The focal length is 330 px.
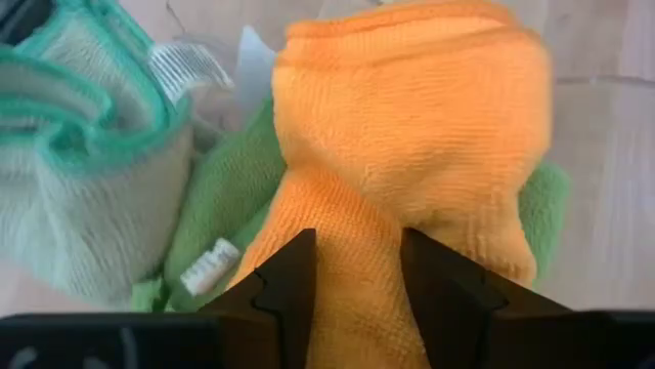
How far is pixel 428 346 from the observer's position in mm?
84

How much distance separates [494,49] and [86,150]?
0.403 feet

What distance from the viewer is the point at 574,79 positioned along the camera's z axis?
19.1 cm

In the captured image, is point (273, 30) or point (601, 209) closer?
point (601, 209)

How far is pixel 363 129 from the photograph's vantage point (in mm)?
95

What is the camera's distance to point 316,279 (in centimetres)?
9.8

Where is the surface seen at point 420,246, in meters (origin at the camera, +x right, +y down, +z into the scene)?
(0.025, 0.016, 0.090)

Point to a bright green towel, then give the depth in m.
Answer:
(230,205), 0.125 m

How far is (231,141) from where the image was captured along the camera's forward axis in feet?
0.42

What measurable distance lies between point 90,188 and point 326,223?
0.237 ft

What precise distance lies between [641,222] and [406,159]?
0.544 feet

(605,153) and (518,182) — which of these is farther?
(605,153)

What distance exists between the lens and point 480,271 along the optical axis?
2.90 inches

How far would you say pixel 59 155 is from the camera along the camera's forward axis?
9.6cm

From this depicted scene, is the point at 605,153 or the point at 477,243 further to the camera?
the point at 605,153

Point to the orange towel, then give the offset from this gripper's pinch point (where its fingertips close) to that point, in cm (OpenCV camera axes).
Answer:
(410, 133), offset (1.2, -3.4, -1.9)

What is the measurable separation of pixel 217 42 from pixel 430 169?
0.17 meters

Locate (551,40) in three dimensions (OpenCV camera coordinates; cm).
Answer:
(13.3, -8.8, 19.7)

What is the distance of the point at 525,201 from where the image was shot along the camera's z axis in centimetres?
11.1
